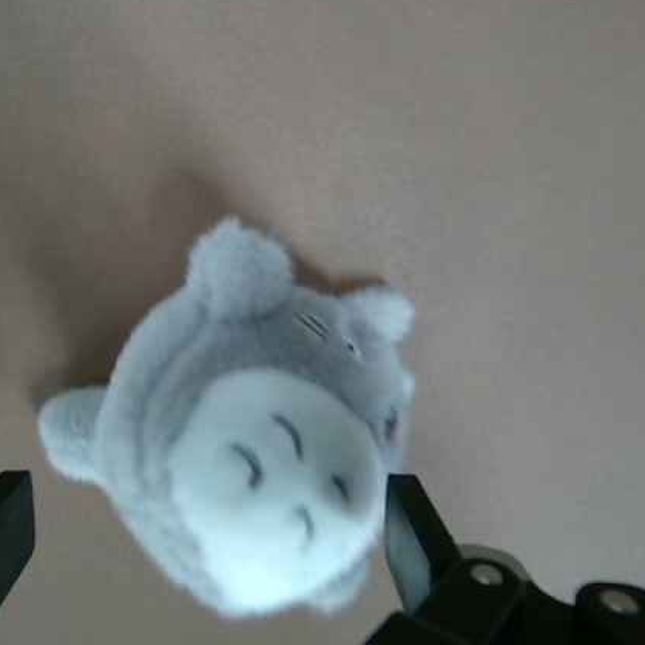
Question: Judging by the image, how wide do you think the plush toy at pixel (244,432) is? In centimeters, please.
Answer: 10.6

